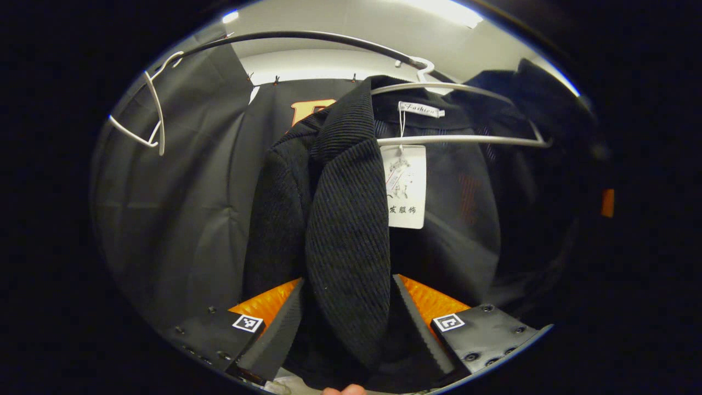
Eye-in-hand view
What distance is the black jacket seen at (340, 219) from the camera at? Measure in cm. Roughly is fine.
12

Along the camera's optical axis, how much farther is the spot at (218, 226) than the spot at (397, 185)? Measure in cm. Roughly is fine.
52

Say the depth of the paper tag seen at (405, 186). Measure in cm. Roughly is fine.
15

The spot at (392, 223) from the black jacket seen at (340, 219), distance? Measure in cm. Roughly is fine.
6

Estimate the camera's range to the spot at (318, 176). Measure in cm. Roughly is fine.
15

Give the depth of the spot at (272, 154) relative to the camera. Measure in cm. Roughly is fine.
15

